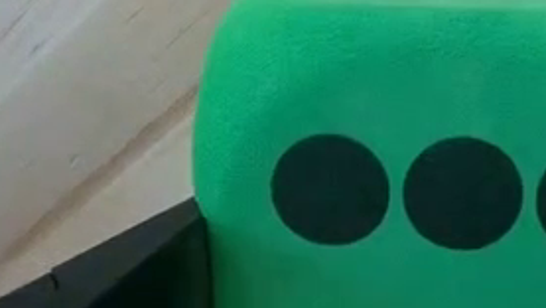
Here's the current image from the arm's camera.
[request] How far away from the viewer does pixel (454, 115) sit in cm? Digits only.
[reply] 8.4
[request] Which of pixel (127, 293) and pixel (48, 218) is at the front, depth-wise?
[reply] pixel (127, 293)
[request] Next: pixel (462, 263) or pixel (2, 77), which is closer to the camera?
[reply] pixel (462, 263)
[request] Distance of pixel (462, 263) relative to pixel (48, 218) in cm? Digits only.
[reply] 13.9
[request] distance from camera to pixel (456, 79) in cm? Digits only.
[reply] 8.3
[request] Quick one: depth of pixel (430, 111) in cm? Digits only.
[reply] 8.4
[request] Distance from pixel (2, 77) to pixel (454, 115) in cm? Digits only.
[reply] 13.8
